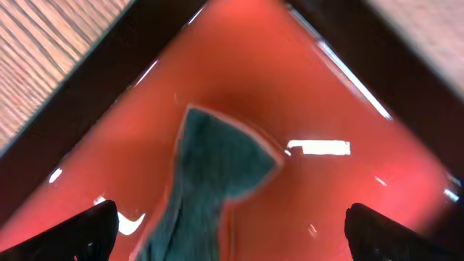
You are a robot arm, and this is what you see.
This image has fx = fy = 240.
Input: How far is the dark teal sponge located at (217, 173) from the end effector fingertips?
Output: Around 38 millimetres
